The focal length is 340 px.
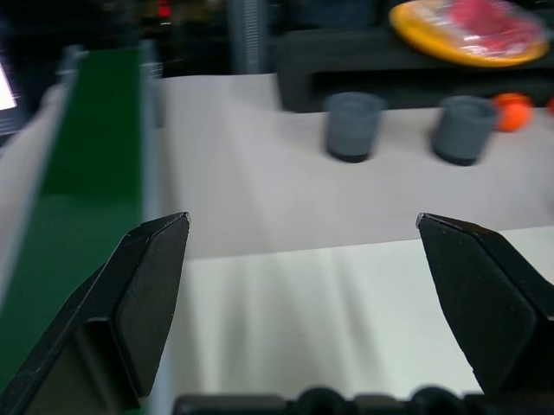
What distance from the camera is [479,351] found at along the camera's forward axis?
2.93 inches

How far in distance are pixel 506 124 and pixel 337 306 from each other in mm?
346

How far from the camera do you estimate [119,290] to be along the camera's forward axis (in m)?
0.063

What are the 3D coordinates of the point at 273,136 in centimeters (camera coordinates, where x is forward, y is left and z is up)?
(42.1, 0.3, 8.9)

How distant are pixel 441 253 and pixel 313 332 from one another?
0.170 metres

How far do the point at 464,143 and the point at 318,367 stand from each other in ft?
0.931

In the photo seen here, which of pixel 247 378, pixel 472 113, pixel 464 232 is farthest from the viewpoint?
pixel 472 113

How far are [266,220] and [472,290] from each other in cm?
25.0

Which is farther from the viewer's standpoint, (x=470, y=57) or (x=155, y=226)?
(x=470, y=57)

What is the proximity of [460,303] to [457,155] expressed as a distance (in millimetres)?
340

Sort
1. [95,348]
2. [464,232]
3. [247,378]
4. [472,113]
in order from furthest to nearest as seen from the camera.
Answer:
[472,113] > [247,378] > [464,232] > [95,348]

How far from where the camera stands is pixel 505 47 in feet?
1.355

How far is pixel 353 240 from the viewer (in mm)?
304

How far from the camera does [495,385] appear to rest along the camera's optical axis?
0.069m

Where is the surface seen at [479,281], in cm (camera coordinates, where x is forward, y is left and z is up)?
(7.4, -4.5, -1.6)

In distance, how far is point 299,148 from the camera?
405 mm

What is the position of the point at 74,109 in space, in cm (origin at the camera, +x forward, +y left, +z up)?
(31.2, 18.5, 9.1)

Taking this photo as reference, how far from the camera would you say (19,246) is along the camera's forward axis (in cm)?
19.7

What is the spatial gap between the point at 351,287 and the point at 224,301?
99mm

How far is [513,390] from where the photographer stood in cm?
6.6

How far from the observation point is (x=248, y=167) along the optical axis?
377 millimetres

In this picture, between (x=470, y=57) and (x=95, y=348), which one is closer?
(x=95, y=348)
